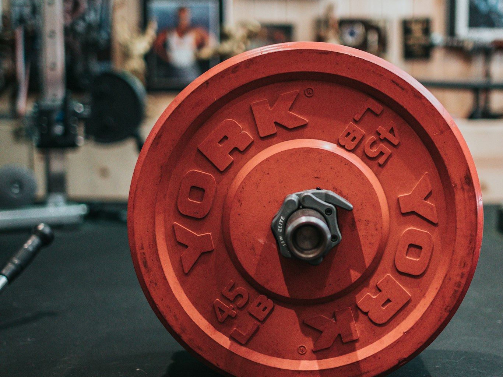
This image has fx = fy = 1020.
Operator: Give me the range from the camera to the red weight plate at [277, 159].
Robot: About 1.29 metres
